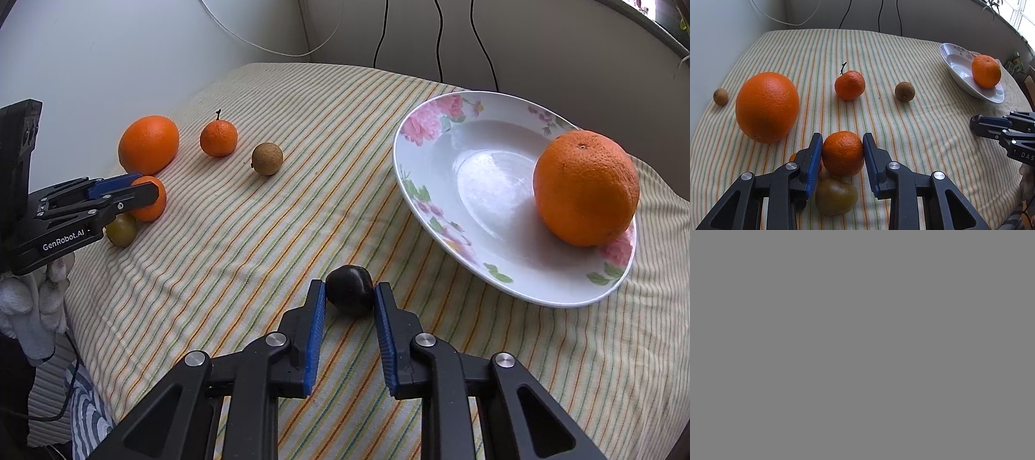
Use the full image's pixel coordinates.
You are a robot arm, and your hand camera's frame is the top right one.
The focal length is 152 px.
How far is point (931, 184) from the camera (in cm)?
6.1
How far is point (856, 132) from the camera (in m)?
0.154
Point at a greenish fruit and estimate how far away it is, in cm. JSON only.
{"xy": [836, 197], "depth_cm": 9.1}
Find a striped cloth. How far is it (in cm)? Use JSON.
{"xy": [870, 52], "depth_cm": 25.9}
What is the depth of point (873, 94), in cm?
19.7
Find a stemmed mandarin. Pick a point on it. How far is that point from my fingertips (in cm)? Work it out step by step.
Where the fingertips would meet: pixel (842, 137), depth ≈ 13.1 cm
Stemmed mandarin: pixel (849, 85), depth ≈ 16.8 cm
Forward = object depth - fingertip depth = 16.8 - 13.1 = 3.7 cm
Right of the fingertips ≈ 0.8 cm
Down from the fingertips ≈ -4.9 cm
Distance = √(forward² + right² + down²) = √(3.7² + 0.8² + (-4.9)²) = 6.2 cm
